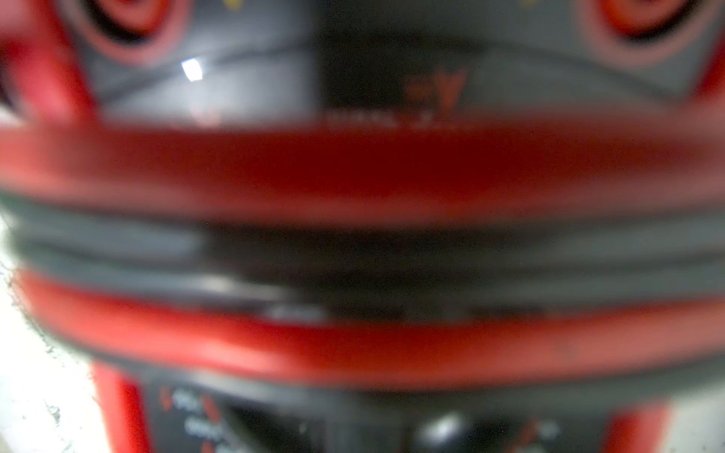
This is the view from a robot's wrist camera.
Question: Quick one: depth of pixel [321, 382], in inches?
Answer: 2.0 inches

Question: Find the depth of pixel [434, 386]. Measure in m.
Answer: 0.051 metres

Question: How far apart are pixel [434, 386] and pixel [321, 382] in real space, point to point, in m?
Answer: 0.023 metres

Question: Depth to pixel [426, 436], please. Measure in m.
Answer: 0.061 metres

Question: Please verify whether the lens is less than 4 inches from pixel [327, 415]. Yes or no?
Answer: yes

